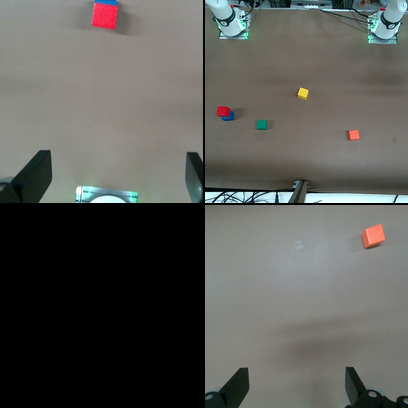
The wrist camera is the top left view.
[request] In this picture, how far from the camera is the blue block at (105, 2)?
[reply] about 20.6 inches
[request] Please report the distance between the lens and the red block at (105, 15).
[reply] about 20.1 inches
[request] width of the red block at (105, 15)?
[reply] about 2.1 inches
